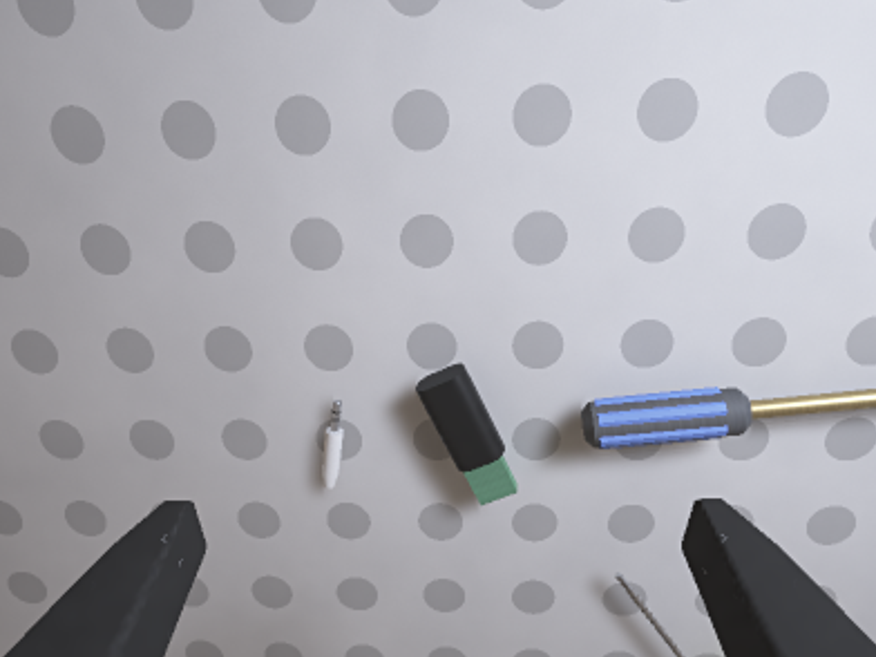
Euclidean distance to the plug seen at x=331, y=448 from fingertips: 5.2 inches.
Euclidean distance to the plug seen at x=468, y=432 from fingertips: 4.3 inches.
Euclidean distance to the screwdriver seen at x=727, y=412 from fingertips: 5.6 inches.
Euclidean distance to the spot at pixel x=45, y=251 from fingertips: 8.1 inches.
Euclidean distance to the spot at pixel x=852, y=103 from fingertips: 7.6 inches.
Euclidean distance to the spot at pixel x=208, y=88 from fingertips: 6.9 inches.
